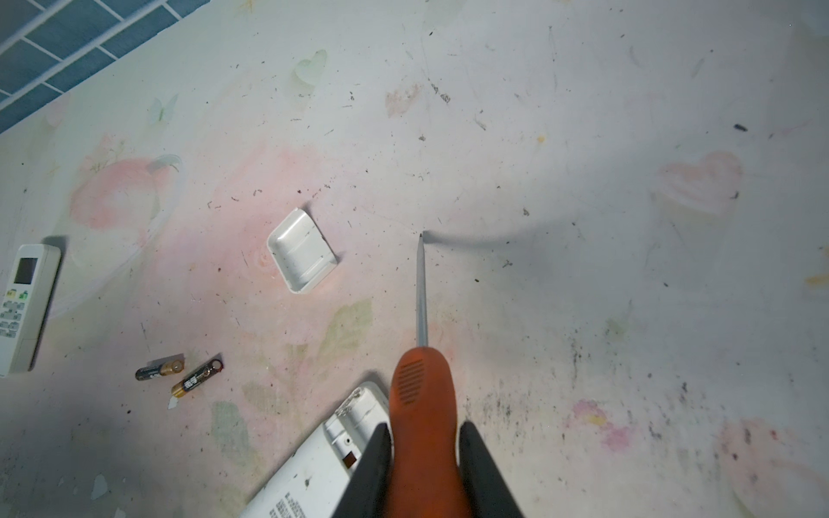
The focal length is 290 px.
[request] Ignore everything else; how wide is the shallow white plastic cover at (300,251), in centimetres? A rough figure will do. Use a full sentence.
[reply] To fit around the shallow white plastic cover at (300,251), the fingers should spread 4 cm.
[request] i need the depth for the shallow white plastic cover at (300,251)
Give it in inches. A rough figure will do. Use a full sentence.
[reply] The camera sees the shallow white plastic cover at (300,251) at a depth of 9 in.
